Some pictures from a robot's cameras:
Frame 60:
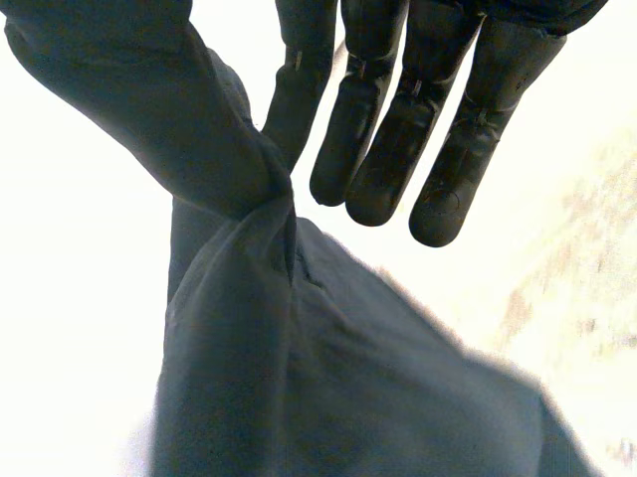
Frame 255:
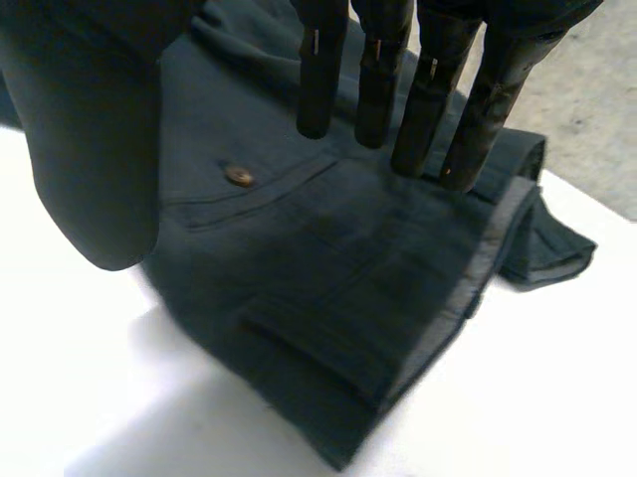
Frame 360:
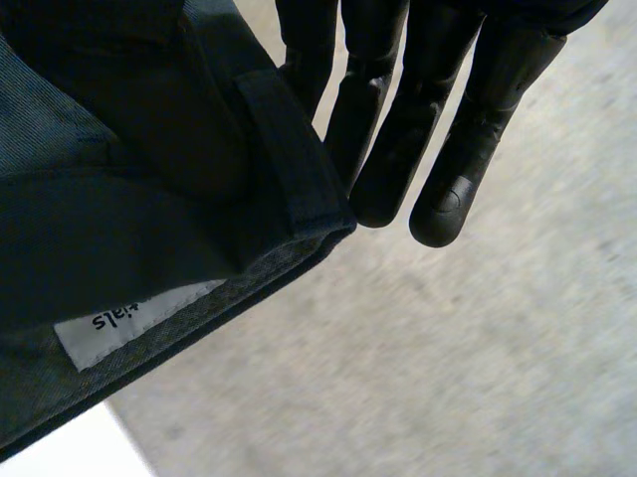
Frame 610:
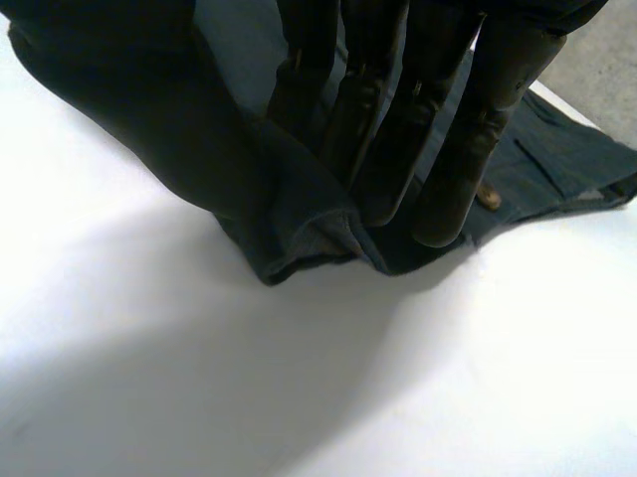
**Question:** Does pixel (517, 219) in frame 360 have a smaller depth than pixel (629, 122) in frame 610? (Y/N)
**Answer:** N

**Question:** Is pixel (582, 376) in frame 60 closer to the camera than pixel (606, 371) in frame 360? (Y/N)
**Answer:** Y

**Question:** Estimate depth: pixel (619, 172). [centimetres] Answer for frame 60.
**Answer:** 48.0 centimeters

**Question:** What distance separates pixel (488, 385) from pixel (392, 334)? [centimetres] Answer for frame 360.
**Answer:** 17.1 centimeters

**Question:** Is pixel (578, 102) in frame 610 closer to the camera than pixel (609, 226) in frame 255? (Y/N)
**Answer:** N

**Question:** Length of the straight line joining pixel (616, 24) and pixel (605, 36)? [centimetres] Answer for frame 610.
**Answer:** 1.7 centimeters

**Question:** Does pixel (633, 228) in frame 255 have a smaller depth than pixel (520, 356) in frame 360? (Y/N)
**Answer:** Y

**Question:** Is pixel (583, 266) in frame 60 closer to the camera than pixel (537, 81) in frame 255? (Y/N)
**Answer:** Y

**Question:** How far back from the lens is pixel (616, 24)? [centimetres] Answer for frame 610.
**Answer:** 55.7 centimeters

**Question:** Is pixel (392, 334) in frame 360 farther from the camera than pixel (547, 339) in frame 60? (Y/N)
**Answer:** Y

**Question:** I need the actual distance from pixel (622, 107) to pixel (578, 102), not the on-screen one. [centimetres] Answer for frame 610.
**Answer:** 5.8 centimeters

